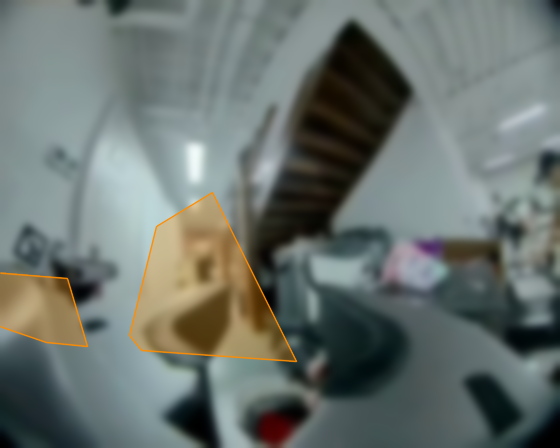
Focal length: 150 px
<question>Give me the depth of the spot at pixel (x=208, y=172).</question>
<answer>286 cm</answer>
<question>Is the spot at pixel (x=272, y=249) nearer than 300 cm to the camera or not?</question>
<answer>yes</answer>
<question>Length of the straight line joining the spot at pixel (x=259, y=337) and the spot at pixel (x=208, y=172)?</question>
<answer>297 cm</answer>
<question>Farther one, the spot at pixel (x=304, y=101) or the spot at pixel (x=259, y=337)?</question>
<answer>the spot at pixel (x=259, y=337)</answer>
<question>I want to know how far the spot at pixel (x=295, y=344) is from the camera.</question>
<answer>64 cm</answer>
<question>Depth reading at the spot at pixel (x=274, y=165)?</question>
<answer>136 cm</answer>
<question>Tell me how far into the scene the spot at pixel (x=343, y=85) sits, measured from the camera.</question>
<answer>90 cm</answer>
